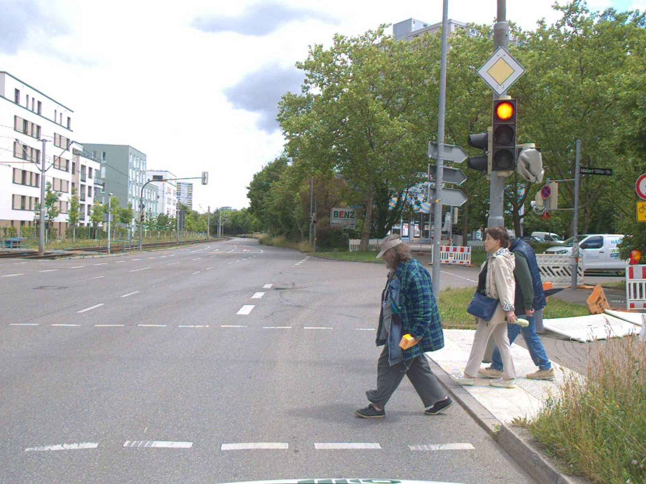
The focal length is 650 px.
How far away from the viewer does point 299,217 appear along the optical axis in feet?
206

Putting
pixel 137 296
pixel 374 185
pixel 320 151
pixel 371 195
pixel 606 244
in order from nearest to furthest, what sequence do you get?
pixel 137 296, pixel 606 244, pixel 320 151, pixel 371 195, pixel 374 185

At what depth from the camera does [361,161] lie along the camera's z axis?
4733 centimetres

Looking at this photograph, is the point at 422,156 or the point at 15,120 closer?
the point at 422,156

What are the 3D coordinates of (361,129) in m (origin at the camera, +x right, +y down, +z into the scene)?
(2.92, -8.02, 48.80)

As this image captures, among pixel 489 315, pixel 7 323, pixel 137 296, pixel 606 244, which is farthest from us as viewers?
pixel 606 244

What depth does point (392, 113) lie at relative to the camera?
4724 centimetres

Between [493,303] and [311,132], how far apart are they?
35853 mm

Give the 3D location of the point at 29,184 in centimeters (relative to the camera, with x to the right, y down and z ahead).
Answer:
(-3563, -672, 7868)

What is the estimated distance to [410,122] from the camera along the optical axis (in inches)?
1668

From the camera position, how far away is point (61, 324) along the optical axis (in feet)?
36.2

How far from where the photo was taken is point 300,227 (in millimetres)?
62665

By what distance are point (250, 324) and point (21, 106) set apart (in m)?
74.3

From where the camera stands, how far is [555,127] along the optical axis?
3749 centimetres

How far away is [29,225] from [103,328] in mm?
75943

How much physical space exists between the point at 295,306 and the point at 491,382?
304 inches

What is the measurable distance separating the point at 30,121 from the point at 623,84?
74.0 m

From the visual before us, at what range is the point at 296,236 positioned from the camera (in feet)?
230

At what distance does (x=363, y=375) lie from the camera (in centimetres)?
745

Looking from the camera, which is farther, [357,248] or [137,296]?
[357,248]

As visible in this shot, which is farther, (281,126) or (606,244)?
(281,126)

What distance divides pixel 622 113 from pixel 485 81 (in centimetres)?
1491

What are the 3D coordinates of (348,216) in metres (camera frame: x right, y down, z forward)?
(2.17, -2.04, 55.34)
